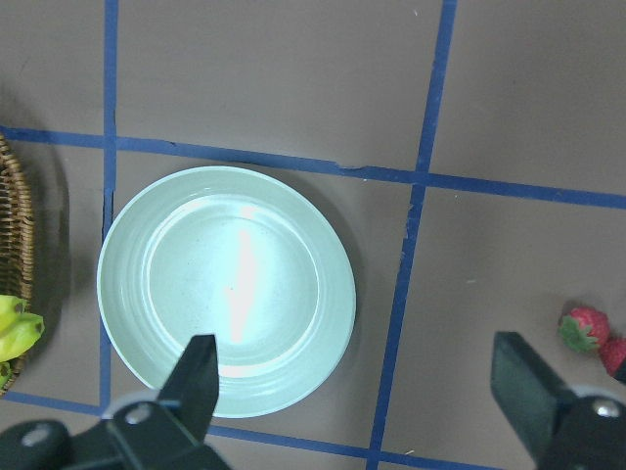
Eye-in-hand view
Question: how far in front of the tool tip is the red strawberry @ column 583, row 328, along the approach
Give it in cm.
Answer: 16.1 cm.

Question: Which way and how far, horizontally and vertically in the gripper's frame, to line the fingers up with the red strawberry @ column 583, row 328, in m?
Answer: Right: 0.173 m, down: 0.063 m.

